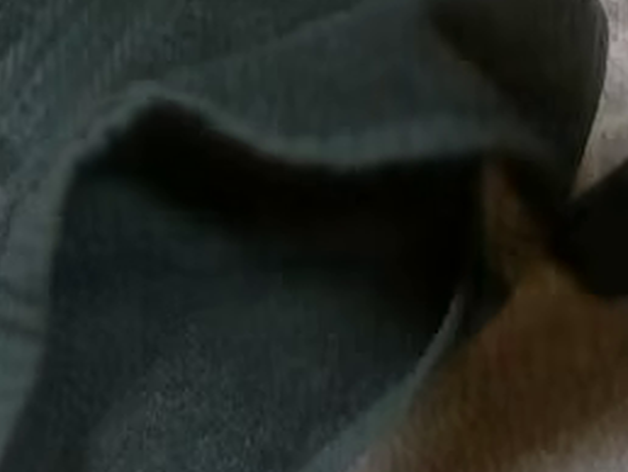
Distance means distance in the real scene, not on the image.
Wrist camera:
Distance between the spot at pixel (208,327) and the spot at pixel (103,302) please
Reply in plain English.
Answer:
The distance is about 1.0 inches.
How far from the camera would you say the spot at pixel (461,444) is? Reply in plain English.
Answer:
That's 13.9 inches.
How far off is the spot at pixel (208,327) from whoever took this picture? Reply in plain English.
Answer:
I'd estimate 13.5 inches.
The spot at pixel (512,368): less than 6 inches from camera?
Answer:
No.
